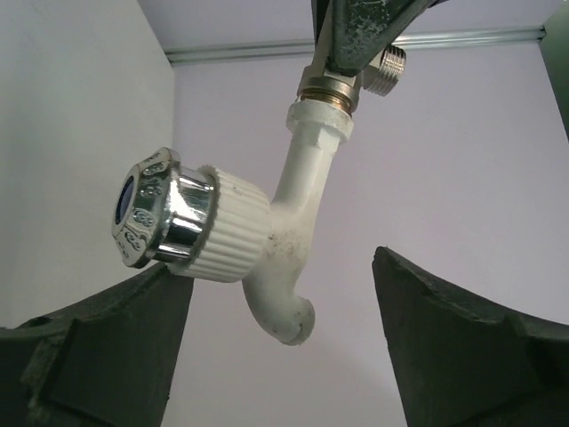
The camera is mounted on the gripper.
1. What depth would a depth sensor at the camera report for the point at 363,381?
Somewhere near 0.700m.
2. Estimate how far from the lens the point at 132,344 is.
Estimated at 0.086m.
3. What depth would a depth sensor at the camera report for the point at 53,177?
It's about 0.402m away.
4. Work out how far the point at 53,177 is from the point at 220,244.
Just about 0.395m.
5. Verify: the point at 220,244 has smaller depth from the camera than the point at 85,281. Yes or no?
Yes.
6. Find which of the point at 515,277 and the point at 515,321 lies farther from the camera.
That would be the point at 515,277.
